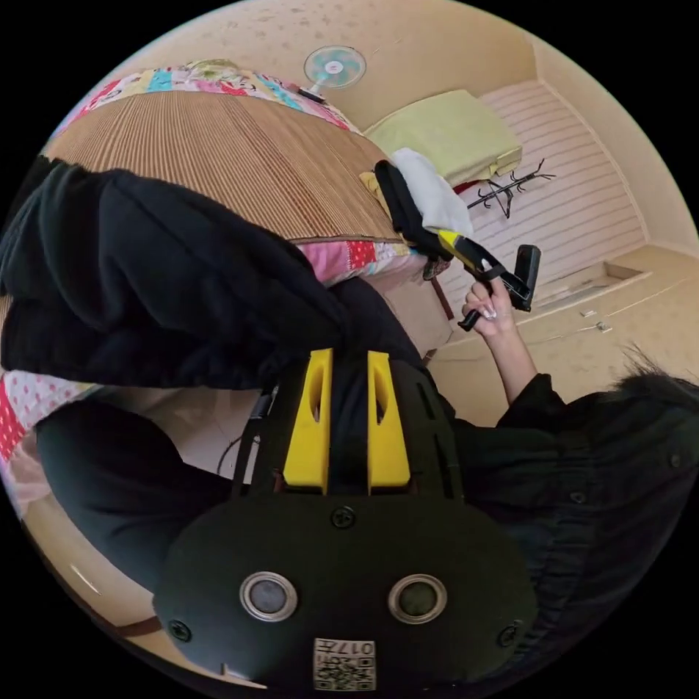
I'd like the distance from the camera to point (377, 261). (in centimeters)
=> 48.6 cm
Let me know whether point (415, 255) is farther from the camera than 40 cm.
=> Yes
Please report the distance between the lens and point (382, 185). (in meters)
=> 0.579 m
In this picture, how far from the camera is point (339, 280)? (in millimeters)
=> 412 mm
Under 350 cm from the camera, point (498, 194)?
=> Yes
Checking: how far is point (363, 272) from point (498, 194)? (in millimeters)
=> 2353 mm
